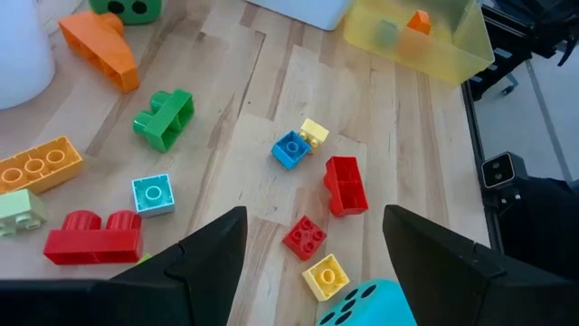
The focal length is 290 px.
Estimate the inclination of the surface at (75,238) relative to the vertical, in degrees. 85
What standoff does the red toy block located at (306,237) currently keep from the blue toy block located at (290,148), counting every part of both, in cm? 6
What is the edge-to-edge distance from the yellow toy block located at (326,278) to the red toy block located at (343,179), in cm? 4
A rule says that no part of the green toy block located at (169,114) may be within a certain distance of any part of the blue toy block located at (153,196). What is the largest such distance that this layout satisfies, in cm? 3
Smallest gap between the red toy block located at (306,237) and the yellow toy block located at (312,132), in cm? 8
